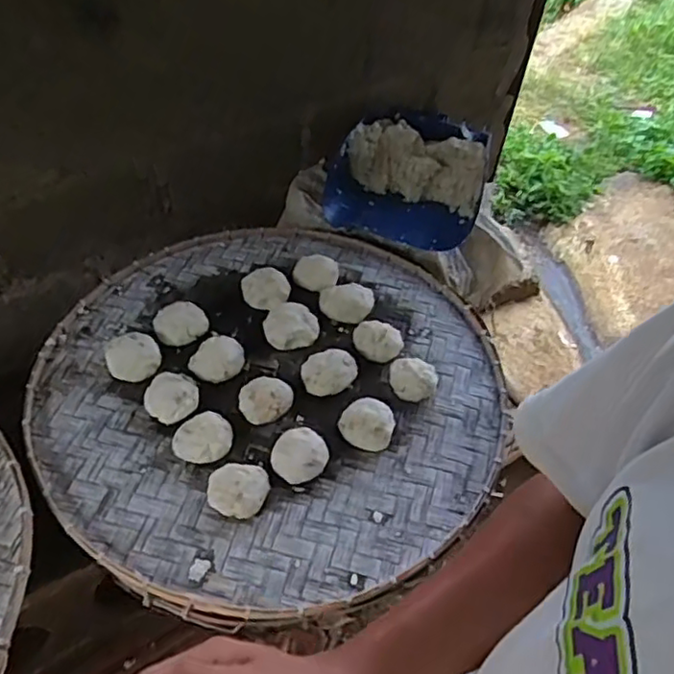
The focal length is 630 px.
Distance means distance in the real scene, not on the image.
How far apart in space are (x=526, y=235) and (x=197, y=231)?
149.4 centimetres

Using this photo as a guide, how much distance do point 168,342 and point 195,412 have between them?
0.15 meters

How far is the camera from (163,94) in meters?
1.06

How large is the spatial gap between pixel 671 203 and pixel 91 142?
222.2 cm

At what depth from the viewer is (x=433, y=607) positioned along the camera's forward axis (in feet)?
1.36

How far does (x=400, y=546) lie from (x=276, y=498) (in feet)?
0.59

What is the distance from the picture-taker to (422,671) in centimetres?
40.3

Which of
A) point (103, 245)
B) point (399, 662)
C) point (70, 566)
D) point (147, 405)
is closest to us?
point (399, 662)

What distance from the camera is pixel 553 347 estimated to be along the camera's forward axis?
198.3cm

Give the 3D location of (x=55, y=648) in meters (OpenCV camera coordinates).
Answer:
(-0.424, 0.469, 0.947)

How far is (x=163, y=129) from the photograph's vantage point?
3.649ft

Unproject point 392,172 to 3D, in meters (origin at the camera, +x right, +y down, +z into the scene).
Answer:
(0.123, -0.366, 1.399)

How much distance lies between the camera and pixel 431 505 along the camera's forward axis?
0.87 m

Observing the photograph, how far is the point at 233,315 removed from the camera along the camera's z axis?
1082mm

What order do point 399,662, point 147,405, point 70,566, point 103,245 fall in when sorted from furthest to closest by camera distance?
point 103,245, point 147,405, point 70,566, point 399,662

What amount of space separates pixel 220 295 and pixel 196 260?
0.12 metres

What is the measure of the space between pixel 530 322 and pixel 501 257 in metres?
0.70

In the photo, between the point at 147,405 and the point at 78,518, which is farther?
the point at 147,405

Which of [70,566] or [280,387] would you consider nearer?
[70,566]

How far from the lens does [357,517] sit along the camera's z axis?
850mm

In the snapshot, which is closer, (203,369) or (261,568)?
(261,568)

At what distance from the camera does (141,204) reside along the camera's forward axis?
1.20 metres

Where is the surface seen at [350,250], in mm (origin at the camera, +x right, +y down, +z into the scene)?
(27, -168, 1212)
